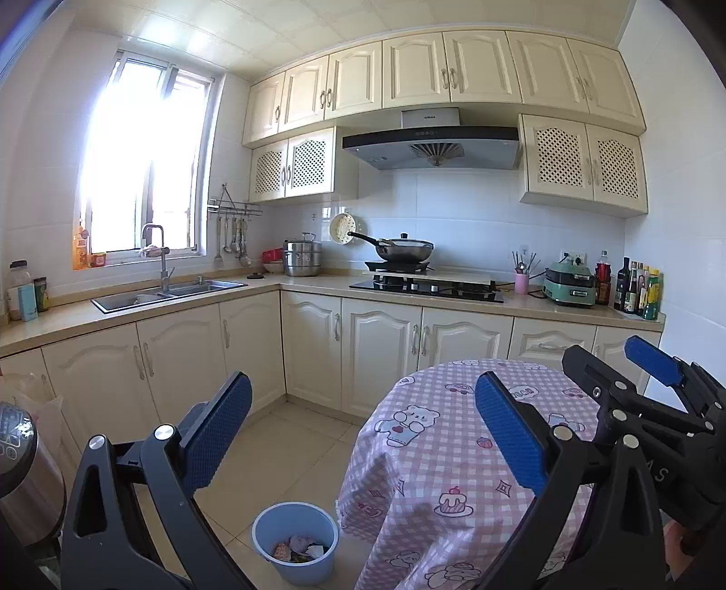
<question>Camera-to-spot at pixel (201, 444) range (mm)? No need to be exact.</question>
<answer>73</answer>
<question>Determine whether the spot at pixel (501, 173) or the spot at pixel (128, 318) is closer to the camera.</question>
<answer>spot at pixel (128, 318)</answer>
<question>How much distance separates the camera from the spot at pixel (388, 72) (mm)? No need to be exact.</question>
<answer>1208</answer>
